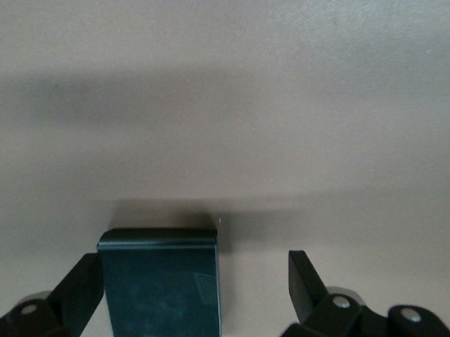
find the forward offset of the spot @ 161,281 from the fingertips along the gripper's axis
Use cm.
2.2cm in the pointing direction.
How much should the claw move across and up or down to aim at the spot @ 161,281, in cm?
The offset is 2.2cm left and 2.6cm down.
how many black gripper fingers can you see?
there are two black gripper fingers.
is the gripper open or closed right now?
the gripper is open.
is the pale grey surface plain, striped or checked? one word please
plain
